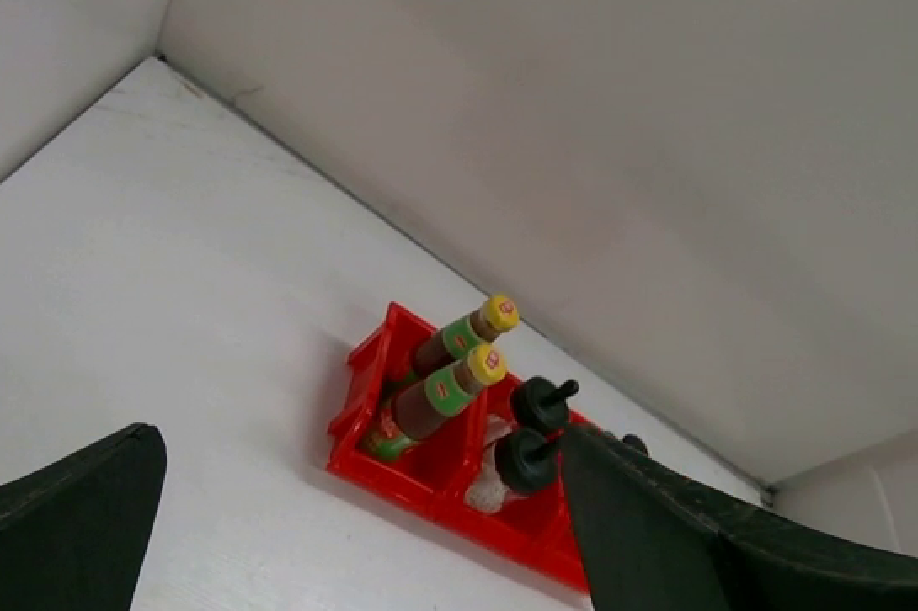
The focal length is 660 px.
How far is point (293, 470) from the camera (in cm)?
59.6
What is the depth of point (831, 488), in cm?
104.3
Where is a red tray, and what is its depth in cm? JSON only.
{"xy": [428, 480], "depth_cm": 64.2}
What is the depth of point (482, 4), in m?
0.667
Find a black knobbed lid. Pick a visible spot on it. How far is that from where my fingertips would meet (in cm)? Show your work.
Where the fingertips would meet: at (360, 436), depth: about 14.9 cm
Black knobbed lid: at (538, 404), depth: about 66.5 cm
Forward = object depth - fingertip depth = 66.5 - 14.9 = 51.6 cm
Right of the fingertips: about 15.8 cm
Down from the fingertips: about 2.4 cm
Distance = sqrt(forward^2 + right^2 + down^2) = sqrt(51.6^2 + 15.8^2 + 2.4^2) = 54.0 cm
